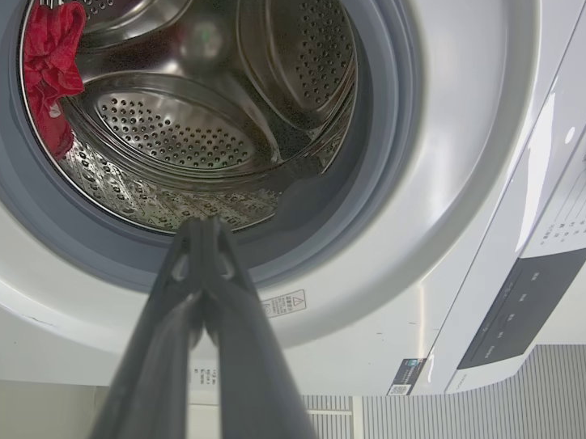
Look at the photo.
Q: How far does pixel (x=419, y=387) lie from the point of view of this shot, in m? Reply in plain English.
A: Seen from the camera, pixel (x=419, y=387) lies at a depth of 0.484 m.
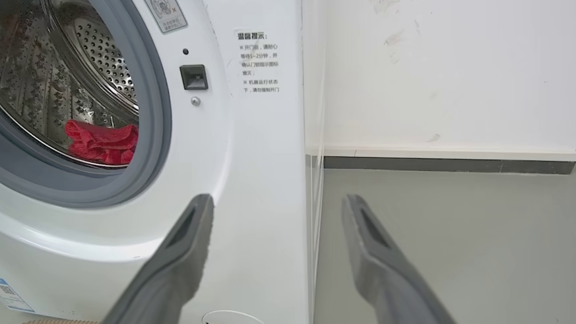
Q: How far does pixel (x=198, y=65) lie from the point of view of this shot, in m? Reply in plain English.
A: Seen from the camera, pixel (x=198, y=65) lies at a depth of 0.285 m.
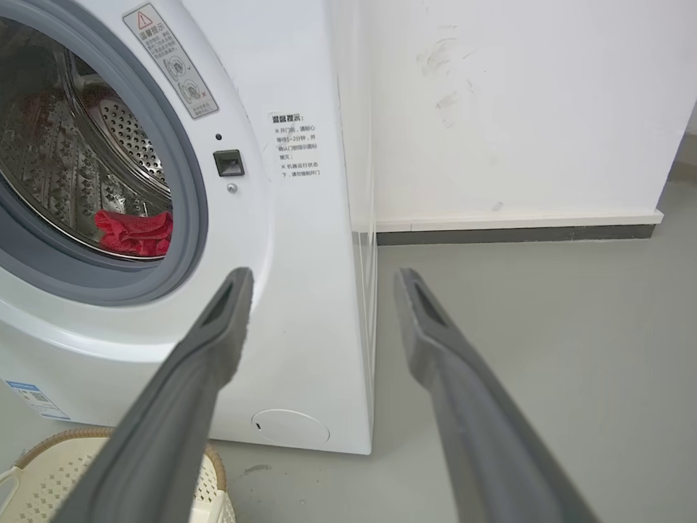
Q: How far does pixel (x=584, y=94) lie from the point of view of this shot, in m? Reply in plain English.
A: Seen from the camera, pixel (x=584, y=94) lies at a depth of 0.749 m.
